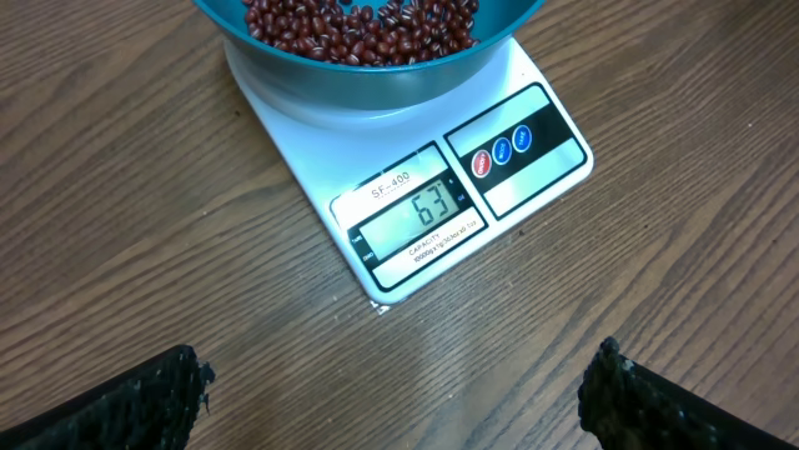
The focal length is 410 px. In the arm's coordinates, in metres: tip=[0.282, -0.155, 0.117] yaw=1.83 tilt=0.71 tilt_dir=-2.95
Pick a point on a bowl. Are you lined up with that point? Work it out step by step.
Bowl: at (363, 85)
Where the gripper would land if it went straight down: (385, 348)
Gap right in the image ~ -0.012 m
Gap up in the image ~ 0.098 m
Image right, in the arm's axes = (cos(yaw), sin(yaw)) = (cos(1.83), sin(1.83)) = (-0.256, 0.967)
Image up, in the arm's axes = (-sin(yaw), cos(yaw)) = (-0.967, -0.256)
Move = gap right * image right + gap up * image up = -0.012 * (-0.256, 0.967) + 0.098 * (-0.967, -0.256) = (-0.092, -0.037) m
New position = tip + move = (0.282, -0.155) + (-0.092, -0.037) = (0.190, -0.192) m
Distance to move = sqrt((-0.092)**2 + (-0.037)**2) = 0.099 m
Lined up (within 0.02 m)? 0.099 >= 0.02, so no
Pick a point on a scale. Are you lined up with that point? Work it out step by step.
Scale: at (524, 150)
Where the gripper would land if it went straight down: (385, 348)
Gap right in the image ~ 0.076 m
Gap up in the image ~ 0.108 m
Image right, in the arm's axes = (cos(yaw), sin(yaw)) = (cos(1.83), sin(1.83)) = (-0.256, 0.967)
Image up, in the arm's axes = (-sin(yaw), cos(yaw)) = (-0.967, -0.256)
Move = gap right * image right + gap up * image up = 0.076 * (-0.256, 0.967) + 0.108 * (-0.967, -0.256) = (-0.124, 0.046) m
New position = tip + move = (0.282, -0.155) + (-0.124, 0.046) = (0.158, -0.109) m
Distance to move = sqrt((-0.124)**2 + 0.046**2) = 0.132 m
Lined up (within 0.02 m)? 0.132 >= 0.02, so no
